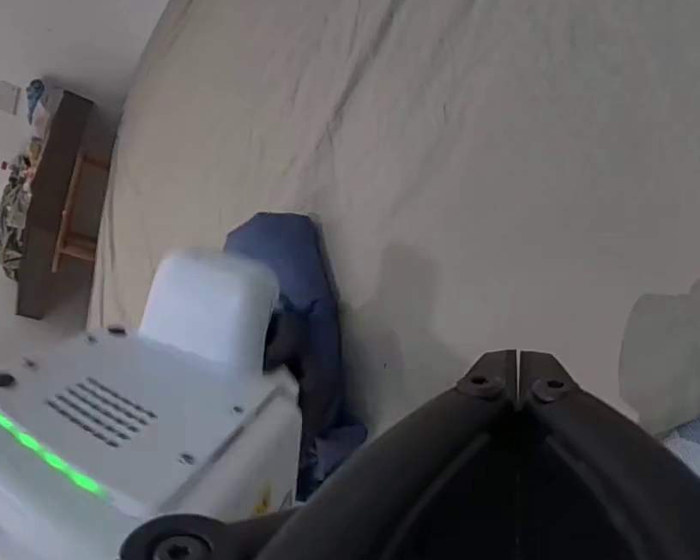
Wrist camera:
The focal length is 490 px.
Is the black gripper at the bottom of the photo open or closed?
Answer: The gripper is closed, with its fingertips together.
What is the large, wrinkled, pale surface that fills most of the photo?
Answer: A sheet of fabric
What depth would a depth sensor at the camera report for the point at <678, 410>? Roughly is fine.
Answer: 14 cm
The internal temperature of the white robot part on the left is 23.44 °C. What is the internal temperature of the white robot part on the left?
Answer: Its internal temperature is 23.44 °C.
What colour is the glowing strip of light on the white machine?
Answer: The glowing strip is green.
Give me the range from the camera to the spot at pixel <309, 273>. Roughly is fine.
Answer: 31 cm
